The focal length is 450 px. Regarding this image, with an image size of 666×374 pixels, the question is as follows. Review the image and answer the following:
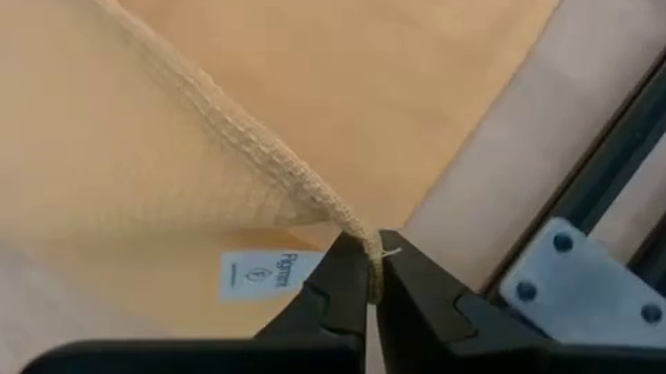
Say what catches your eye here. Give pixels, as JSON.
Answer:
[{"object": "small white label", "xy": [270, 272]}]

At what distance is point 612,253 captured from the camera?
23.9 cm

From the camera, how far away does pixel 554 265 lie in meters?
0.222

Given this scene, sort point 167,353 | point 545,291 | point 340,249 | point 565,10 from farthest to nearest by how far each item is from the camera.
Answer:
1. point 565,10
2. point 545,291
3. point 340,249
4. point 167,353

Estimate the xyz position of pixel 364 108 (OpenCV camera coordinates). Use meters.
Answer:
(0.018, -0.045, 0.253)

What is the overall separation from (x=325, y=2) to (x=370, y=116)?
0.242 ft

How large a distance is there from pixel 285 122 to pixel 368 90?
0.051 metres

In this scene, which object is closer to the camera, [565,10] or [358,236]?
[358,236]

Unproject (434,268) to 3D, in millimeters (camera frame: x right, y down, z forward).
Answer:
(19, 15, 83)

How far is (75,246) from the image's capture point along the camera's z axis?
245mm

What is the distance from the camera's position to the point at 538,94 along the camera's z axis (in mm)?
252

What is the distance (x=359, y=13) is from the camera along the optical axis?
0.257 m

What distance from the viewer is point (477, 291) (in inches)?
9.66

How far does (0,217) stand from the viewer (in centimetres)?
24.1

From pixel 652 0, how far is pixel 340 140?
0.663 feet

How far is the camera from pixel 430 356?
64 mm

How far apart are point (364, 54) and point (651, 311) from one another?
20.1 centimetres
